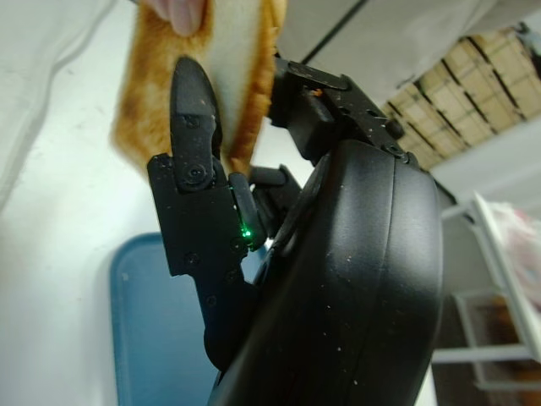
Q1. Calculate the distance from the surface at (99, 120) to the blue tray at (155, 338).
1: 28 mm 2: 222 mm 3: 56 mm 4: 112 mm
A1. 2

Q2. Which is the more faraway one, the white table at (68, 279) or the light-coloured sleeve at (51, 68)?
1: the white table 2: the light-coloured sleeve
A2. 2

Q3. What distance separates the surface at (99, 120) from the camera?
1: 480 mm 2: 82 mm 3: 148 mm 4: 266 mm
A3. 4

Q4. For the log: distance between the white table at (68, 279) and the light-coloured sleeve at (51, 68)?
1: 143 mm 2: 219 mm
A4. 2

